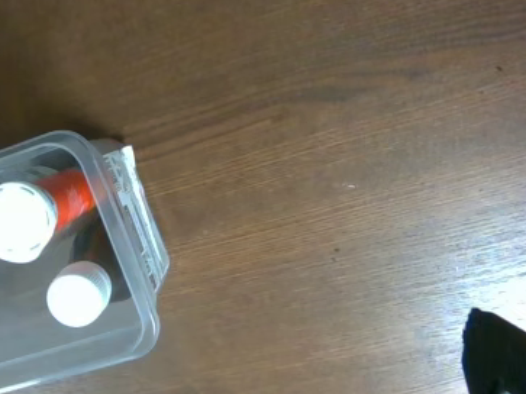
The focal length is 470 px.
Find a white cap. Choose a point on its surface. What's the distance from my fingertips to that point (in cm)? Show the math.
Where the fingertips would meet: at (197, 343), depth ~ 9.5 cm
White cap: at (78, 294), depth ~ 24.2 cm
Forward = object depth - fingertip depth = 24.2 - 9.5 = 14.7 cm
Right of the fingertips ~ -6.2 cm
Down from the fingertips ~ 2.9 cm
Distance = sqrt(forward**2 + right**2 + down**2) = sqrt(14.7**2 + (-6.2)**2 + 2.9**2) = 16.2 cm
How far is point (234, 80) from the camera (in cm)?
32.7
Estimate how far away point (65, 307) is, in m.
0.244
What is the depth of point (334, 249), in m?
0.336
